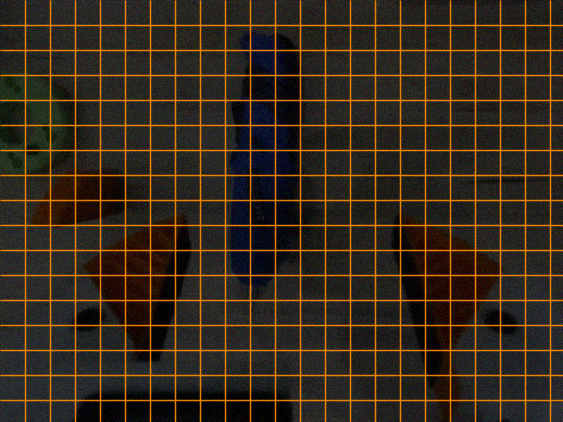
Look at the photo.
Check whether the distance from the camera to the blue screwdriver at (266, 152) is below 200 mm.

no

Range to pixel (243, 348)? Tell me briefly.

Around 392 mm.

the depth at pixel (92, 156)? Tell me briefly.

Roughly 385 mm.

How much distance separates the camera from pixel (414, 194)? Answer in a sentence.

The camera is 370 mm from pixel (414, 194).

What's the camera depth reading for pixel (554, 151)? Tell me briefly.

359 mm or so.

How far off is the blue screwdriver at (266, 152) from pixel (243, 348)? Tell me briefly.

Somewhere around 182 mm.

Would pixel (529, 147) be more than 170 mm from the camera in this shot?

yes

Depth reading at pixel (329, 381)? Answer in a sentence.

I'd estimate 390 mm.

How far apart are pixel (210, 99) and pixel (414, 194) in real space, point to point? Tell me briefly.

Somewhere around 195 mm.

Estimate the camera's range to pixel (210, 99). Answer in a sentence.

It's roughly 374 mm from the lens.

